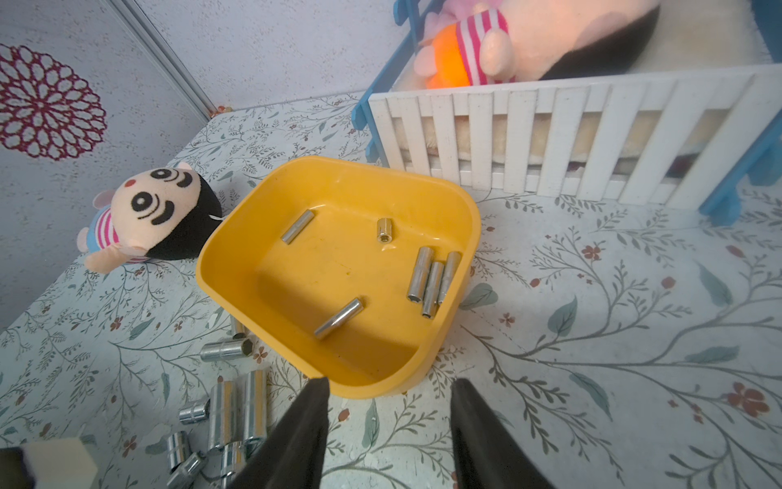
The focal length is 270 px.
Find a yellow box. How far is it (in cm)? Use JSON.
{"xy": [281, 286], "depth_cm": 29.7}
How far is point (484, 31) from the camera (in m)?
0.228
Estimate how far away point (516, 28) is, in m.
0.220
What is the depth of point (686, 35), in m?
0.205
